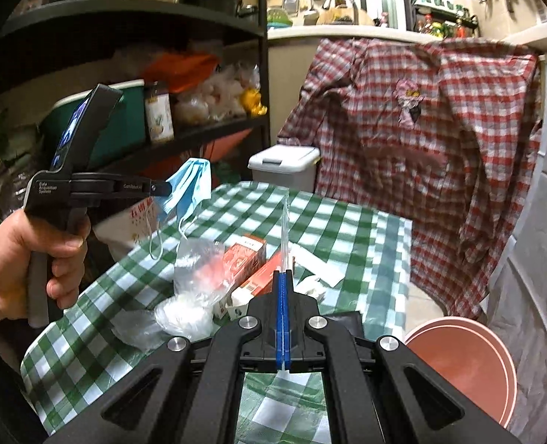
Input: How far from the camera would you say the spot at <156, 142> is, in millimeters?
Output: 478
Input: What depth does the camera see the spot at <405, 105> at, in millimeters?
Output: 522
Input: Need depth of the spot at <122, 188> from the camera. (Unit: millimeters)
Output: 159
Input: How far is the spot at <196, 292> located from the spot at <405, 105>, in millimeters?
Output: 693
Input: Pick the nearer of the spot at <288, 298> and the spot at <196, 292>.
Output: spot at <288, 298>
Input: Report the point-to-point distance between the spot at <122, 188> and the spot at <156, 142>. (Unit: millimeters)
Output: 392
